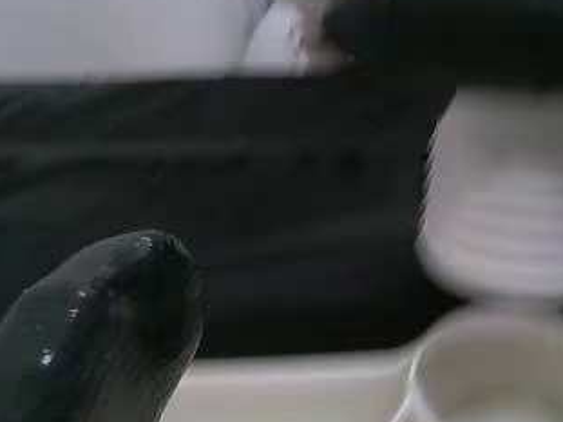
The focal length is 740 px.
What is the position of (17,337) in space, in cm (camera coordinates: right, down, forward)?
(-2.4, 1.1, 6.9)

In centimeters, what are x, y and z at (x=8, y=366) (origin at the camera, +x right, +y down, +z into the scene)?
(-2.4, 1.3, 6.6)

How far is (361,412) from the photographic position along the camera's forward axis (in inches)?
7.59

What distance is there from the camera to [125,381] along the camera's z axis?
0.08 m

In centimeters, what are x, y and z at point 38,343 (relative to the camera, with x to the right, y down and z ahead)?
(-2.2, 1.2, 6.8)

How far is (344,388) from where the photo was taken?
197 mm

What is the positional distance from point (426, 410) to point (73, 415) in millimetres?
137

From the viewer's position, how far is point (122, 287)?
0.08 meters

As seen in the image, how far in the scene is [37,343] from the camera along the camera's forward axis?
6.8 centimetres

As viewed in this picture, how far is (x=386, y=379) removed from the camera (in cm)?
19.5

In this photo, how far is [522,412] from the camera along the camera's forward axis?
7.65 inches

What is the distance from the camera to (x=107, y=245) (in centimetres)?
8.7

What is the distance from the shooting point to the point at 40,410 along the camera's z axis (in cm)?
6.3
